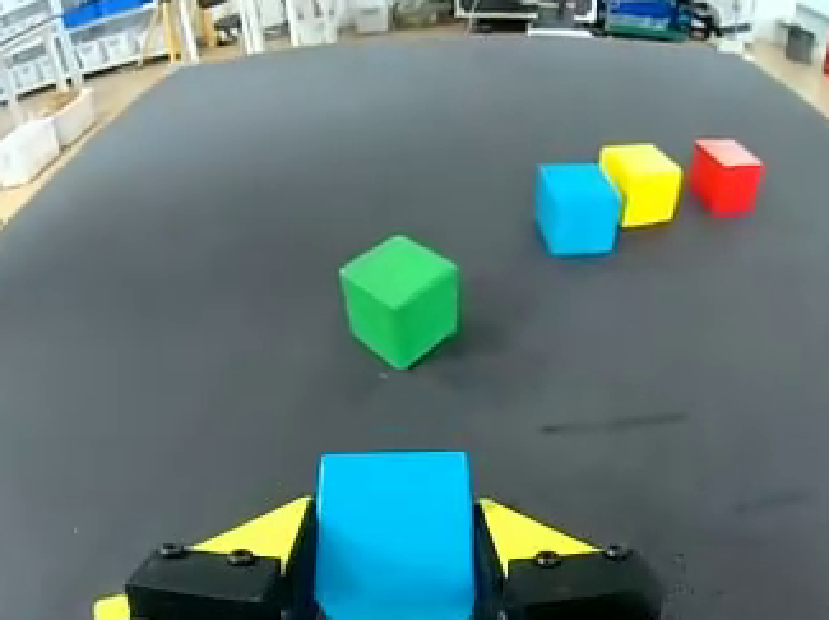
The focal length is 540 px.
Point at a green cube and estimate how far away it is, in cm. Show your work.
Position in the image: (401, 289)
Opposite edges: (367, 251), (438, 345)
Apparent size = √((438 − 367)² + (345 − 251)²) = 118 px
Actual size ≈ 4.2 cm
Depth = focal length × actual size ÷ apparent size = 540 × 4.2 ÷ 118 = 19.2 cm
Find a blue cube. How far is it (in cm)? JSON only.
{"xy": [577, 200], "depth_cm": 21.6}
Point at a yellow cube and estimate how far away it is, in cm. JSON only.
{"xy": [644, 174], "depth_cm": 23.0}
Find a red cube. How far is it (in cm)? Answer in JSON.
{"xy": [723, 177], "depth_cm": 23.8}
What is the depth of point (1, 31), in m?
3.385
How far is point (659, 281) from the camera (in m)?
0.216
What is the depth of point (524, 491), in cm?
15.1
